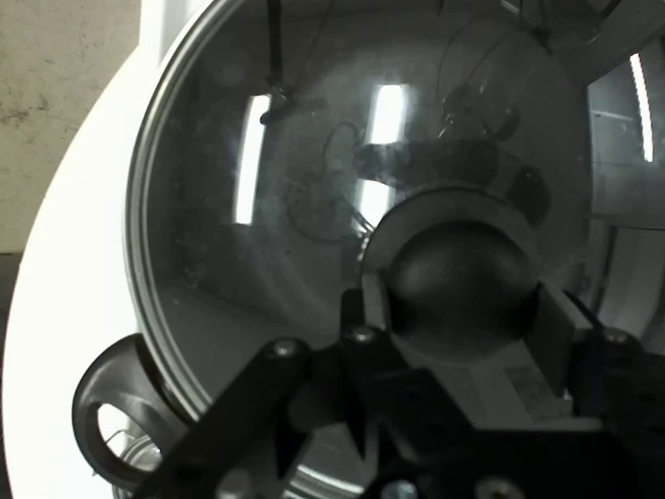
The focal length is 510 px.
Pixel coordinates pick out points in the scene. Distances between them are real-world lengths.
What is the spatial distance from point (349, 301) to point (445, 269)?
0.031m

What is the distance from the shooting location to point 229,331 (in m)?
0.222

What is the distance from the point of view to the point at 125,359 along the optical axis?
0.260 metres

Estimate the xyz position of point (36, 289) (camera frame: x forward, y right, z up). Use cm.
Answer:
(41.7, -23.5, -3.2)

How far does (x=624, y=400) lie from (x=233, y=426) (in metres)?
0.073

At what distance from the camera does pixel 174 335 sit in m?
0.219

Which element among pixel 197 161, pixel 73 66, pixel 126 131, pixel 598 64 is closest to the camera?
pixel 598 64

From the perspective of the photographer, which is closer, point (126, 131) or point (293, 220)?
point (293, 220)

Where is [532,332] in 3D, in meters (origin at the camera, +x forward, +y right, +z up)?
(0.155, 0.062, -0.026)

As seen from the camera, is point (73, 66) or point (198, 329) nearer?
point (198, 329)

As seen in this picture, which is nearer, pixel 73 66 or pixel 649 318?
pixel 649 318

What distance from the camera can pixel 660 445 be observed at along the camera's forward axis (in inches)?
3.18

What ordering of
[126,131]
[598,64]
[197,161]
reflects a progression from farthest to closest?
[126,131] → [197,161] → [598,64]

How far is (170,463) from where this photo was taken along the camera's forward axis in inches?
3.47

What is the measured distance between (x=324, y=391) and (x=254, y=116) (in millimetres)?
132

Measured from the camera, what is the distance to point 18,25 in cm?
124.5

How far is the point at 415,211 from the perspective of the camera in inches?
6.73

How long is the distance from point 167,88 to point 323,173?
7.0 cm

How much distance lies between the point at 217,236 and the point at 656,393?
0.172 meters

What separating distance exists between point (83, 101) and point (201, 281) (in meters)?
1.233

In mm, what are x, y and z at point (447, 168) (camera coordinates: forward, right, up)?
(203, 47, 33)

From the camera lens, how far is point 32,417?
17.31 inches

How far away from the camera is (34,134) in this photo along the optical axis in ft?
4.291
